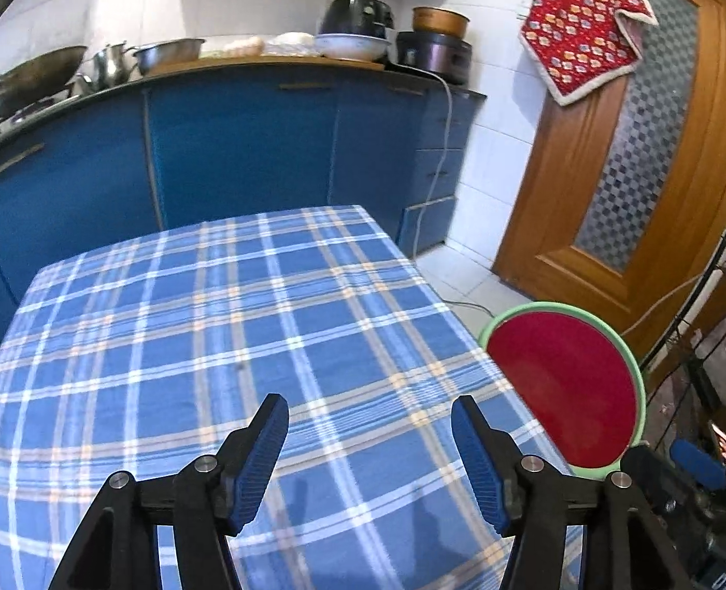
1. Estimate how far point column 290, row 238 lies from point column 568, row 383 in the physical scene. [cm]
46
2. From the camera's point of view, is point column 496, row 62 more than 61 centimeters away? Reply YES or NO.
YES.
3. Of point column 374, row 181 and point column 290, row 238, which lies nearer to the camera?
point column 290, row 238
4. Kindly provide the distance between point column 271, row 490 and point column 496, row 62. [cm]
151
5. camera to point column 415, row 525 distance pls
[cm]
16
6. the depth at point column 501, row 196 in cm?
128
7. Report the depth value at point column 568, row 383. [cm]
41
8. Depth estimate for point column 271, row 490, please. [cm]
17
